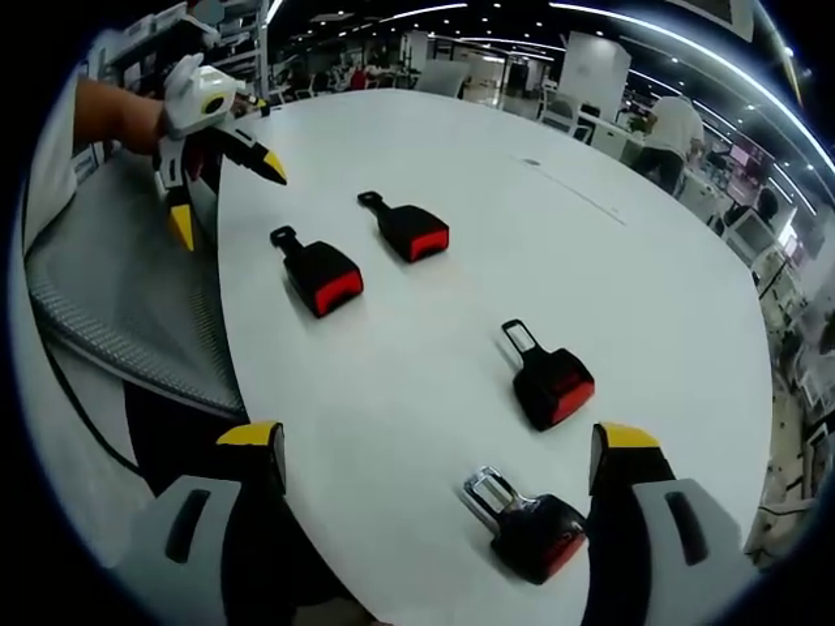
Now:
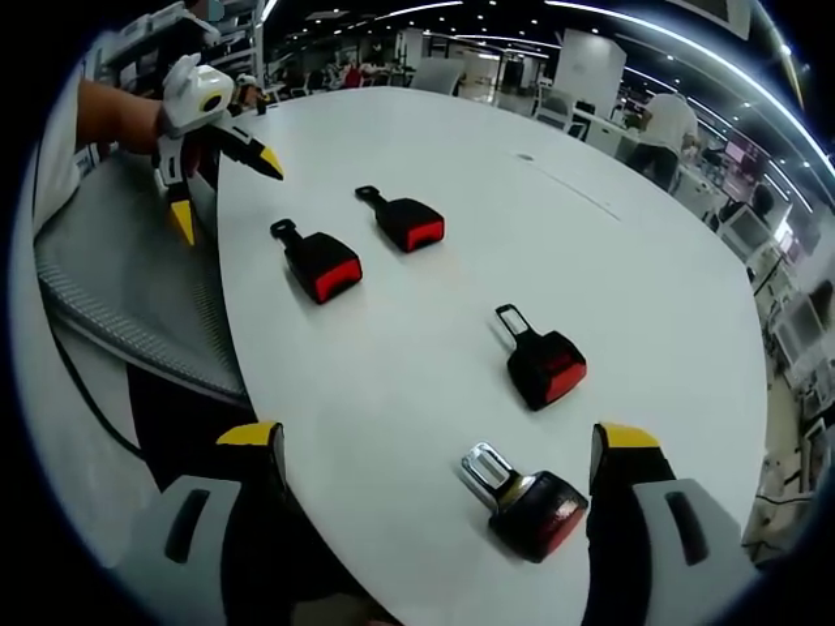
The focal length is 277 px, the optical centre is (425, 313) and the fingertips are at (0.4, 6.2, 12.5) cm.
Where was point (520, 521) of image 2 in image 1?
[522, 544]
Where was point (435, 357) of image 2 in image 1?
[438, 374]
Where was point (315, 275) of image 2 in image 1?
[314, 288]
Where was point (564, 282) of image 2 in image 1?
[570, 293]
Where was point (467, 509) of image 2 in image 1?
[469, 530]
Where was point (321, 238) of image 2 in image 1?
[321, 247]
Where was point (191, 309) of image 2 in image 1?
[188, 319]
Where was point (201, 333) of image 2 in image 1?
[198, 344]
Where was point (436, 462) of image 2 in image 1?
[438, 479]
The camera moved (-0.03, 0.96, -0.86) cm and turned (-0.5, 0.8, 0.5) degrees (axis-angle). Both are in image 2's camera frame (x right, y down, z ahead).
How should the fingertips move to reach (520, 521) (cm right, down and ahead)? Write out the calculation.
Match in image 1: (522, 544)
Lens distortion: too large to triangulate
Estimated depth: about 11.6 cm
Right of the camera: about 5.3 cm
Down from the camera: about 11.7 cm
From the fingertips = (right, down, depth) - fingertips = (5.3, 11.7, 11.6) - (0.4, 6.2, 12.5) = (4.9, 5.5, -0.9) cm
Between the fingers? no
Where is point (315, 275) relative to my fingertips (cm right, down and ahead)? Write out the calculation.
Match in image 1: (314, 288)
Lens distortion: too large to triangulate
Estimated depth: about 21.8 cm
Right of the camera: about -9.2 cm
Down from the camera: about -3.1 cm
From the fingertips = (right, down, depth) - fingertips = (-9.2, -3.1, 21.8) - (0.4, 6.2, 12.5) = (-9.6, -9.3, 9.3) cm
Between the fingers? no
